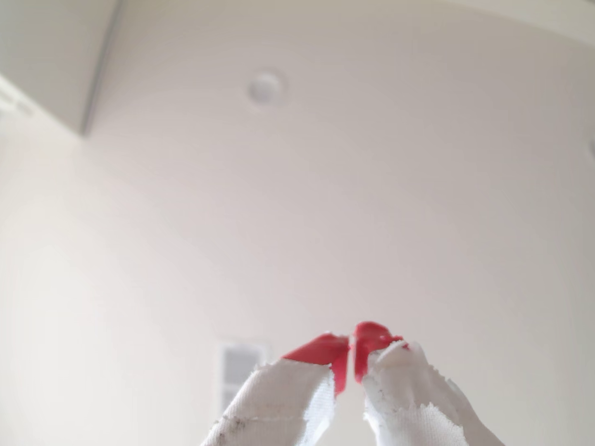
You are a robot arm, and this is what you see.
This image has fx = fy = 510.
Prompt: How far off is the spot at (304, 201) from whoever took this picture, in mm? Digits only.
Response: 561

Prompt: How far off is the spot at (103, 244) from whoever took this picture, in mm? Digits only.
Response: 561

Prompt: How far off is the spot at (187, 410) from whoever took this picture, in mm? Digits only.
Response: 536

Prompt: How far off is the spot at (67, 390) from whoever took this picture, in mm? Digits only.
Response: 542

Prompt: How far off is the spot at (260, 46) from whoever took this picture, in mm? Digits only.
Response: 583

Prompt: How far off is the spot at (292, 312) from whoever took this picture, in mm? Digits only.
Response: 548

